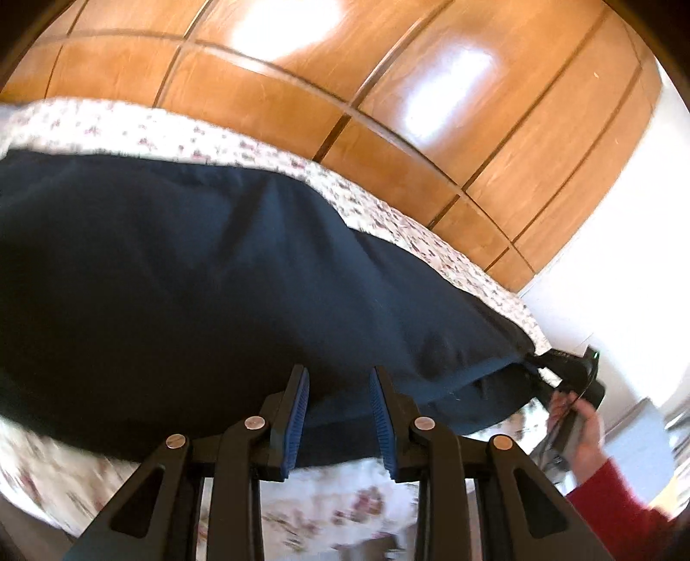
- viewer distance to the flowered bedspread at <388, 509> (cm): 12.7
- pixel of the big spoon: Big spoon not visible
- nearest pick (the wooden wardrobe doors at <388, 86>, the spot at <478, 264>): wooden wardrobe doors at <388, 86>
